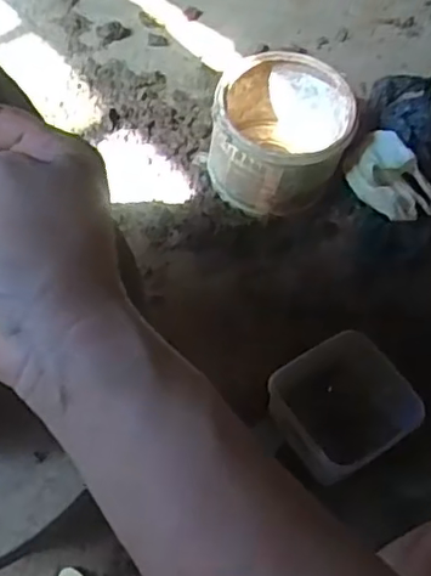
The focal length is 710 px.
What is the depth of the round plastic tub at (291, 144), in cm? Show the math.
Endpoints: (282, 50), (282, 215)
Physical size ≈ 22.4 cm
Size in the image = 215 − 50 = 165 px
Distance = focal length × physical size / size in the image = 710 × 22.4 / 165 = 96.4 cm
